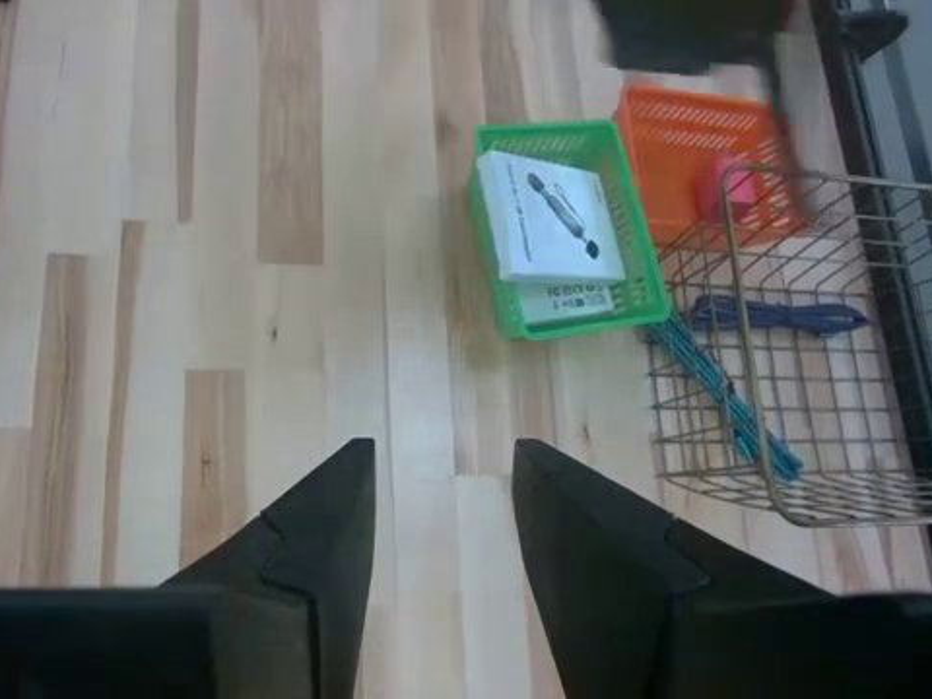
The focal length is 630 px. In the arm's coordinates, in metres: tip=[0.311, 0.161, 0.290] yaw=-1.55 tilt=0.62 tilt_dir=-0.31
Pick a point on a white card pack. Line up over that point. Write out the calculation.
White card pack: at (544, 220)
Where the gripper would land: (295, 488)
Gap right in the image ≈ 0.152 m
Gap up in the image ≈ 0.172 m
Image right, in the arm's axes = (cos(yaw), sin(yaw)) = (cos(-1.55), sin(-1.55)) = (0.021, -1.000)
Image up, in the arm's axes = (-sin(yaw), cos(yaw)) = (1.000, 0.021)
Move = gap right × image right + gap up × image up = 0.152 × (0.021, -1.000) + 0.172 × (1.000, 0.021) = (0.175, -0.148) m
New position = tip + move = (0.311, 0.161) + (0.175, -0.148) = (0.486, 0.013) m
Distance to move = √(0.175² + (-0.148)²) = 0.229 m
Lined up before the move (within 0.02 m)? 0.229 ≥ 0.02, so no
